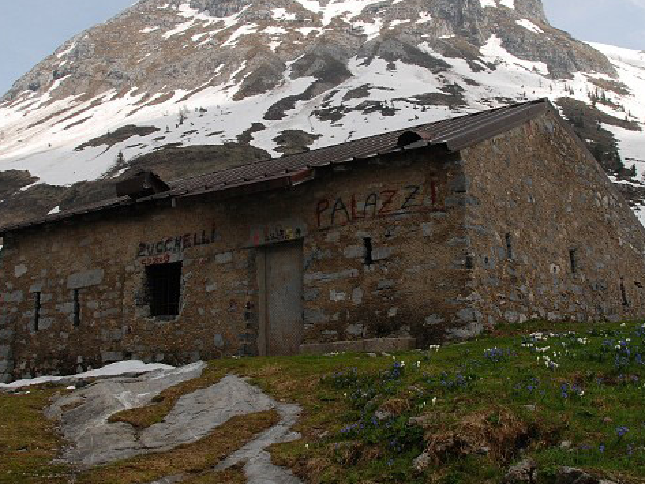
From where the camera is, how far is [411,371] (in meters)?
10.5

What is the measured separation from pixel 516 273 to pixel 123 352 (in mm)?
9859

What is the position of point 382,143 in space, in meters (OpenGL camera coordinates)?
(1.50, 2.44, -18.05)

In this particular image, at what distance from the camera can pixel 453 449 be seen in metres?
7.47

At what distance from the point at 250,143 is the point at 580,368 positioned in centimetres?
7019

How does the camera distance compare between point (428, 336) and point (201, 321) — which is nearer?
point (428, 336)

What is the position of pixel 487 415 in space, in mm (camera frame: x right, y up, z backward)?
(1791, -1874, -7884)

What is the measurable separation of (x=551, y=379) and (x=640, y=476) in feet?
10.3

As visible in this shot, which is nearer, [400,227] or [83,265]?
[400,227]

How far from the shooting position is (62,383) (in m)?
15.1

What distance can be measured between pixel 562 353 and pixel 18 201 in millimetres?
73217

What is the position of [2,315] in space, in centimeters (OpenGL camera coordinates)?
(-917, -210, -2175)

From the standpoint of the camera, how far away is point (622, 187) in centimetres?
5763

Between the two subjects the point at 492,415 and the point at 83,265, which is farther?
the point at 83,265

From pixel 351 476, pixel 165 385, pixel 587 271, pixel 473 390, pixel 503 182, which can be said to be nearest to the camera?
pixel 351 476

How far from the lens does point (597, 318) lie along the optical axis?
18354 millimetres

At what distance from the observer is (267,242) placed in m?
16.7

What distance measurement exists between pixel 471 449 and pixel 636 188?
56088mm

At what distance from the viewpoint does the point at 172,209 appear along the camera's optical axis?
18593 millimetres

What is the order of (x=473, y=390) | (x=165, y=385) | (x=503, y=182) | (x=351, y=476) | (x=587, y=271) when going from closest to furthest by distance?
(x=351, y=476) → (x=473, y=390) → (x=165, y=385) → (x=503, y=182) → (x=587, y=271)

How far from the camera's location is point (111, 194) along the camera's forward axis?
65138 mm

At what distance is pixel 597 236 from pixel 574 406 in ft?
40.5

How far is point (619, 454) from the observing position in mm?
6807
